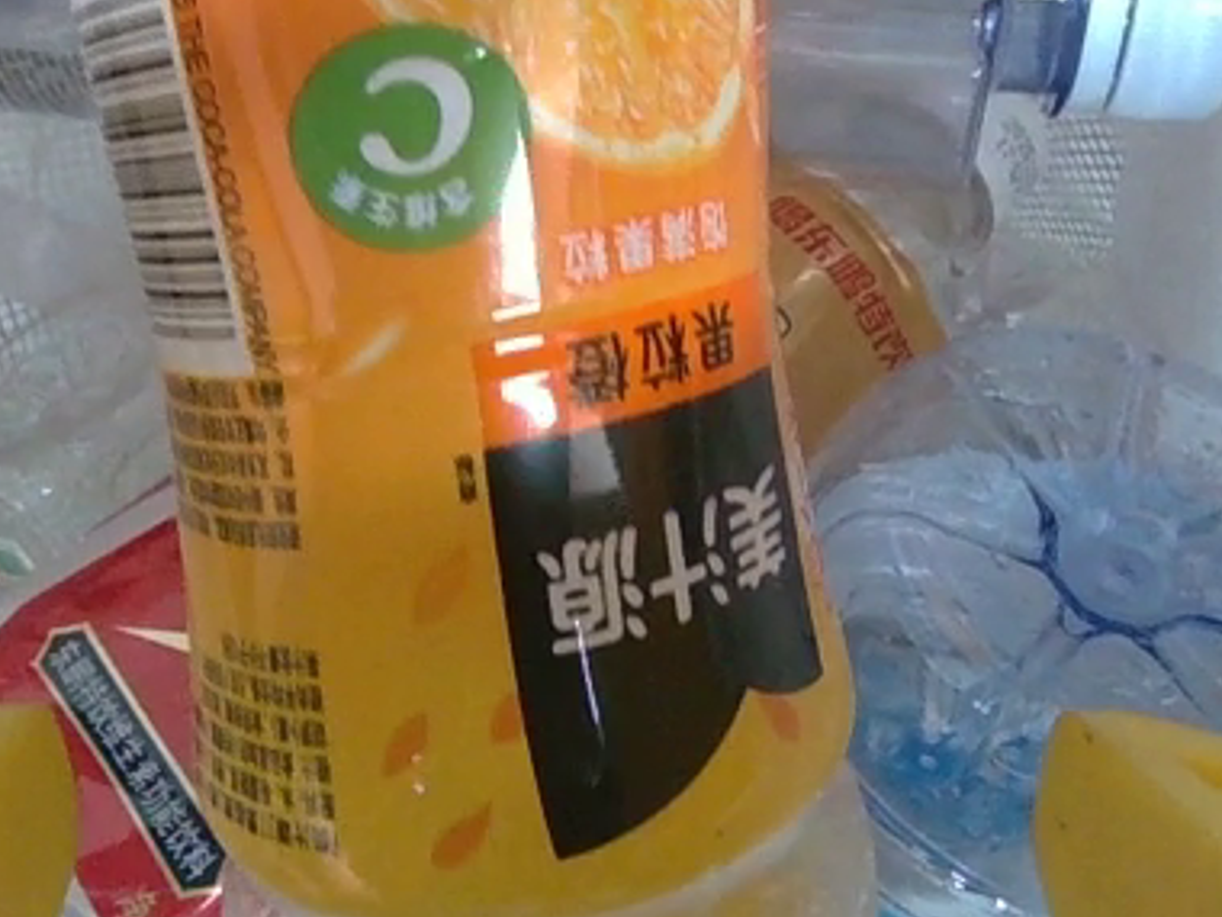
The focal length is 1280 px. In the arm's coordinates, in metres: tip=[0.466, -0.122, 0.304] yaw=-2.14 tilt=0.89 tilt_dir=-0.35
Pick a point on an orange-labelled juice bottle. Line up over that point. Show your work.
Orange-labelled juice bottle: at (474, 172)
Going straight down, the gripper lands at: (553, 770)
Gap right in the image ≈ 0.005 m (measured in the arm's xy plane; from this camera angle, the point appears left of the landing spot)
Gap up in the image ≈ 0.032 m
Image right, in the arm's axes = (cos(yaw), sin(yaw)) = (cos(-2.14), sin(-2.14)) = (-0.539, -0.842)
Image up, in the arm's axes = (-sin(yaw), cos(yaw)) = (0.842, -0.539)
Move = gap right * image right + gap up * image up = 0.005 * (-0.539, -0.842) + 0.032 * (0.842, -0.539) = (0.024, -0.021) m
Target = tip + move = (0.466, -0.122) + (0.024, -0.021) = (0.490, -0.143) m
Length of the move = sqrt(0.024^2 + (-0.021)^2) = 0.032 m
Lined up before moving (within 0.02 m)? 0.032 >= 0.02, so no
